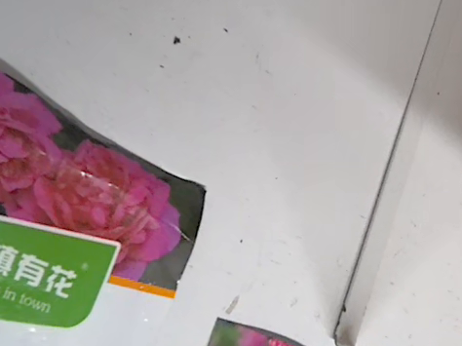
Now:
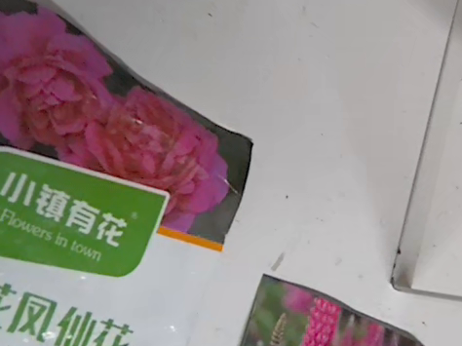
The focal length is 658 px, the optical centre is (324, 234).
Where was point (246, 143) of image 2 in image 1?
[198, 190]
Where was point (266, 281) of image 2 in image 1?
[220, 324]
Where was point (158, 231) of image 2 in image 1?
[108, 281]
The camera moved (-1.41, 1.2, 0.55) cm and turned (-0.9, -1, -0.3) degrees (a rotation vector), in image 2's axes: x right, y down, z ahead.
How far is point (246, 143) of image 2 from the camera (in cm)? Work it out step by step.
In image 1: (198, 190)
Lens distortion: small, but non-square pixels can throw off triangulation
Depth ≈ 24.7 cm
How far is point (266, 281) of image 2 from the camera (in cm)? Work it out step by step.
In image 1: (220, 324)
Lens distortion: small, but non-square pixels can throw off triangulation
Depth ≈ 25.4 cm
